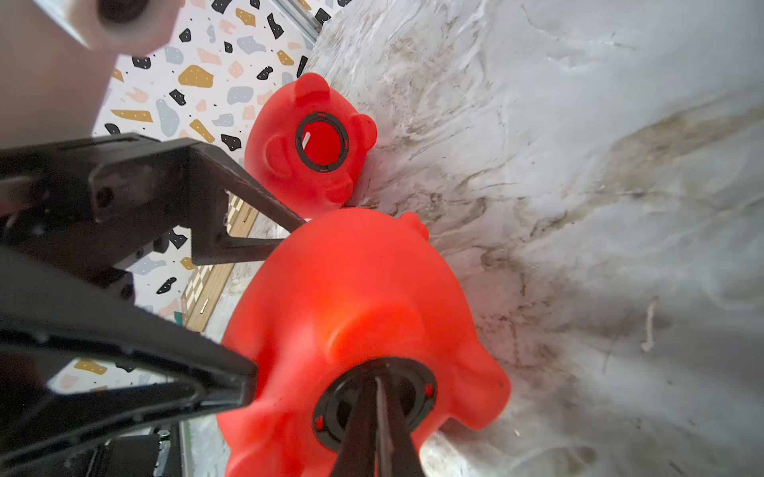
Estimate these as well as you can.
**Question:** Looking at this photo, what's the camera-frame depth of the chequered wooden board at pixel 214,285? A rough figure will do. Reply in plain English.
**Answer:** Somewhere near 442 mm.

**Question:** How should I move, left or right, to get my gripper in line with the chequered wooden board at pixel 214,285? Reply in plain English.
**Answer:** Left, no doubt.

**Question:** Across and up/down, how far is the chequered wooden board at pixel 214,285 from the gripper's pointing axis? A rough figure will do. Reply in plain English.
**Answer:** It's 270 mm left and 177 mm down.

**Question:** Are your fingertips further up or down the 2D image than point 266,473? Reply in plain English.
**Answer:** In the 2D image, the fingertips appear further up.

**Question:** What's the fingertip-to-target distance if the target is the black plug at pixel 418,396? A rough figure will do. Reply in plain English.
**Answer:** Close to 14 mm.

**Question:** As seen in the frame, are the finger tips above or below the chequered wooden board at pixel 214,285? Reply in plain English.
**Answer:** In the frame, the finger tips are below the chequered wooden board at pixel 214,285.

